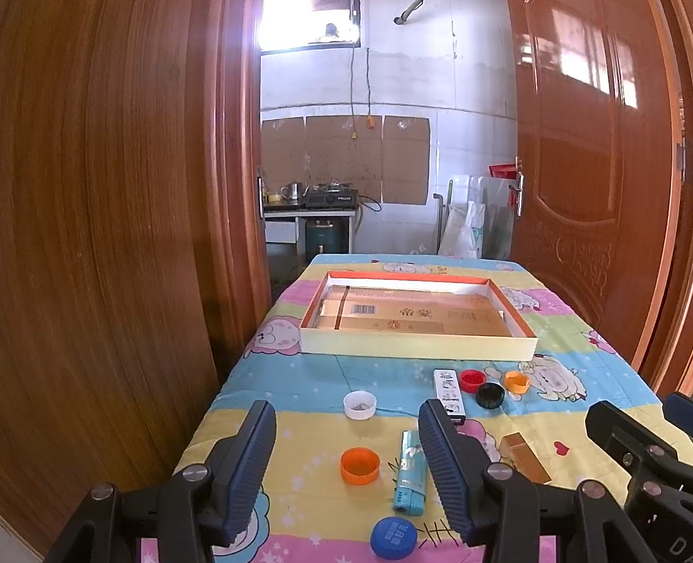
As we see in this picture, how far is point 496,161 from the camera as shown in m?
2.228

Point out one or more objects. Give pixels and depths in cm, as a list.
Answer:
- teal lighter (409,471): 21.4 cm
- orange cap (360,466): 22.7 cm
- cartoon-print cloth (298,376): 34.7 cm
- open wooden door (596,159): 68.2 cm
- blue cap (394,537): 15.8 cm
- white cap (359,404): 29.3 cm

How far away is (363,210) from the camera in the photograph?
93.34 inches

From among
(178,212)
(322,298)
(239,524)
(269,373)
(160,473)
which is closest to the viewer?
(239,524)

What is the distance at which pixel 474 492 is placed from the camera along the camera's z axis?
6.5cm

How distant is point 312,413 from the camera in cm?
29.1

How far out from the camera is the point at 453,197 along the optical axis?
7.706 feet

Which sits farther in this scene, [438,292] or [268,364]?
[438,292]

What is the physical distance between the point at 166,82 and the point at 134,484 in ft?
1.139

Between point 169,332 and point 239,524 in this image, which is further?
point 169,332

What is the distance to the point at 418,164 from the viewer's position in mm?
2295

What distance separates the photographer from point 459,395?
300 mm

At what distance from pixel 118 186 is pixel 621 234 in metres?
0.947

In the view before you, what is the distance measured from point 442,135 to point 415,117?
0.241m

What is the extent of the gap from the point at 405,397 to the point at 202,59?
454mm

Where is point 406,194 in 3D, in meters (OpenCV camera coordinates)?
(0.435, -0.641, 2.366)

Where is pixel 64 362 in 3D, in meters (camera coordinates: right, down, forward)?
(-0.174, 0.043, 0.145)

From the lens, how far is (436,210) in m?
2.343
